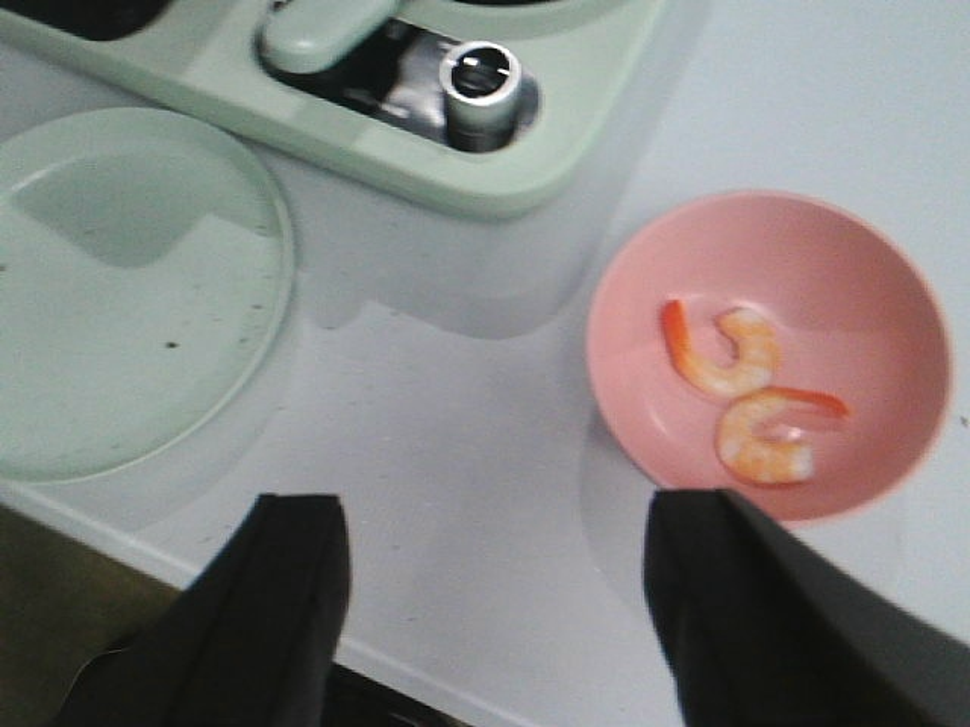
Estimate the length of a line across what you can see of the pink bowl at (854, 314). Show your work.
Actual size ≈ 13.2 cm
Opposite edges: (593, 303), (946, 400)
Apparent size = √((946 − 593)² + (400 − 303)²) = 366 px
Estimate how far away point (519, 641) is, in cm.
30.4
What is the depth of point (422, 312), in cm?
35.3
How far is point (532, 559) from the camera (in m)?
0.314
